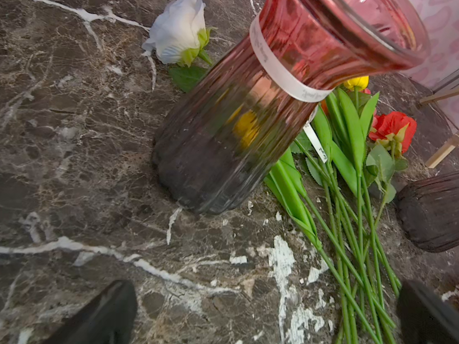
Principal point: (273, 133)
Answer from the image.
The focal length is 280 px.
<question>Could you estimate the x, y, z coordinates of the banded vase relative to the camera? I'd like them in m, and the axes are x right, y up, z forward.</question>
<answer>0.000, 0.018, 0.165</answer>
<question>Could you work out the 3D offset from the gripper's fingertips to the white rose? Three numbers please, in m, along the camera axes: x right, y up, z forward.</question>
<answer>-0.087, 0.149, 0.184</answer>
